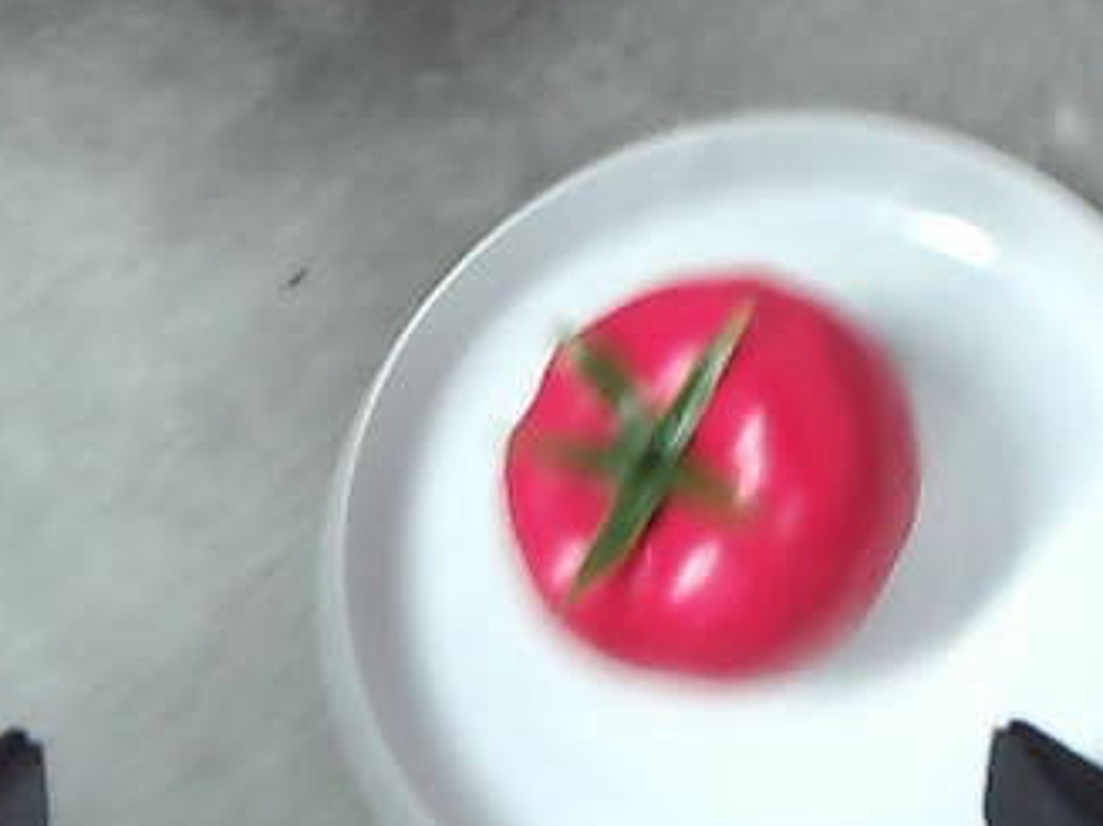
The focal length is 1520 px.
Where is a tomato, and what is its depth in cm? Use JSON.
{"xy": [710, 456], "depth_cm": 27.7}
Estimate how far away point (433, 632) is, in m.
0.339
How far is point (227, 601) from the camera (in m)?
0.365
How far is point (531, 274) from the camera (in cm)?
35.7
